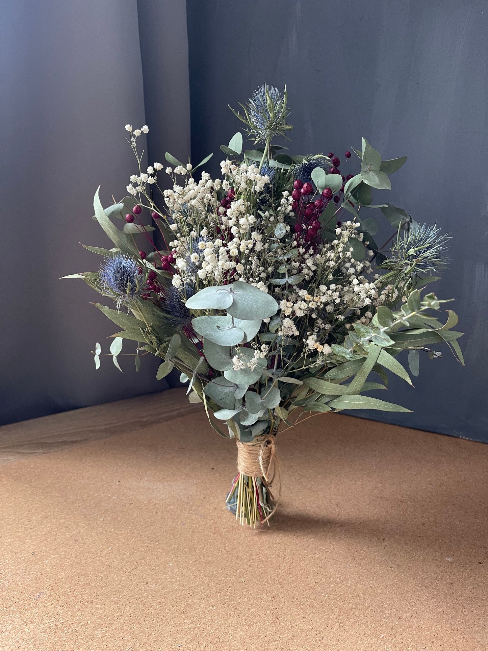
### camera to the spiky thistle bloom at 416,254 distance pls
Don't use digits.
Six hundred seven millimetres.

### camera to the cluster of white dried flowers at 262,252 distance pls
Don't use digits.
Five hundred ninety-eight millimetres.

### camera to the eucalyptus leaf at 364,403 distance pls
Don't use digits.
Six hundred eight millimetres.

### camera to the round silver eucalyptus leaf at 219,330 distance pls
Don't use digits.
Five hundred seventy-five millimetres.

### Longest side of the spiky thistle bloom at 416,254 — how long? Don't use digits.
Fifty-nine millimetres.

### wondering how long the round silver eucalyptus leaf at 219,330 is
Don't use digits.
Forty-two millimetres.

